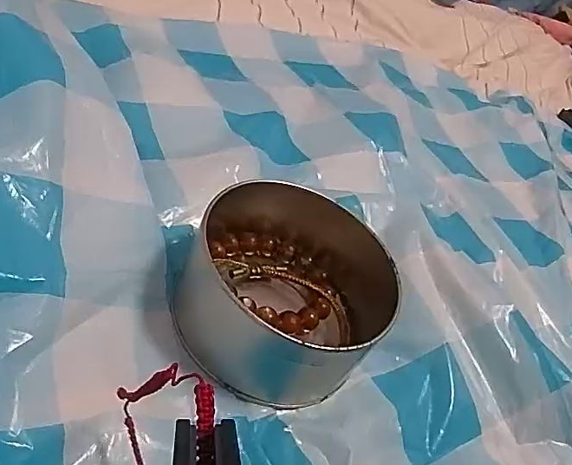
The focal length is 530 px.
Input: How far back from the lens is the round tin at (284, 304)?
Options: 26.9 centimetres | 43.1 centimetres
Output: 26.9 centimetres
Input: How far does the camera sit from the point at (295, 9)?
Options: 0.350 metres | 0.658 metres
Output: 0.658 metres
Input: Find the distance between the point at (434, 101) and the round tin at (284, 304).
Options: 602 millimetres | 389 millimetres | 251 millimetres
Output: 389 millimetres
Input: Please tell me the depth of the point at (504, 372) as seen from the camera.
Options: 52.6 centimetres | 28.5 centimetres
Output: 28.5 centimetres
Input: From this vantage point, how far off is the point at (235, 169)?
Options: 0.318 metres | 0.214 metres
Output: 0.318 metres
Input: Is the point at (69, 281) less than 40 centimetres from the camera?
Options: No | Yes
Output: Yes
